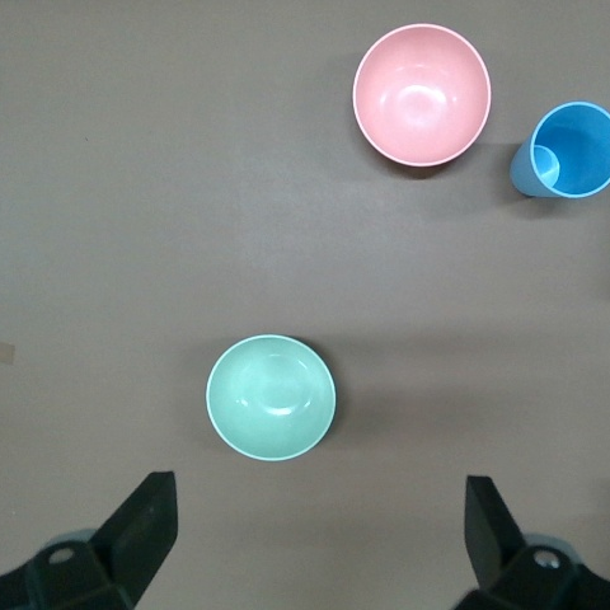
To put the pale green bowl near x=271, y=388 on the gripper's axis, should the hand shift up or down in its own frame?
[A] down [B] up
A
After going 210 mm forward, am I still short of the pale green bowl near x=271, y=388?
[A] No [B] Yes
B
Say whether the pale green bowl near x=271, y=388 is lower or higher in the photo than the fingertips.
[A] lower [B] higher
B
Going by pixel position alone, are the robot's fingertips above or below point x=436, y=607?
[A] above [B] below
A
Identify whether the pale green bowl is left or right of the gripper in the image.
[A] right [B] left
B
